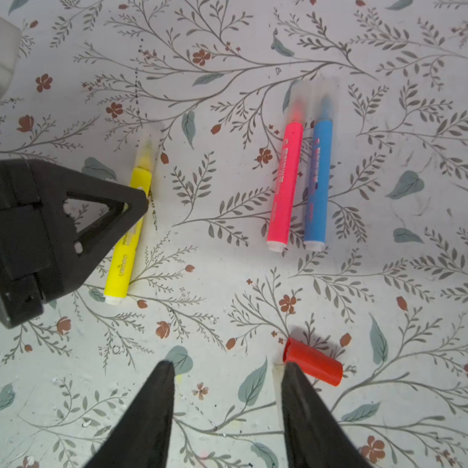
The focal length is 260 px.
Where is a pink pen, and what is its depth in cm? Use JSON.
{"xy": [278, 233], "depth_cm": 19.3}
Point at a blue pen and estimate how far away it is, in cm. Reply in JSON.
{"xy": [314, 238], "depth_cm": 19.2}
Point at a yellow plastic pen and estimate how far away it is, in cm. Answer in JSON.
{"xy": [125, 250], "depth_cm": 19.8}
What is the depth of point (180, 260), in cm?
20.8
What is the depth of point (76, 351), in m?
0.20
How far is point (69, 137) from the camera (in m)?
0.23
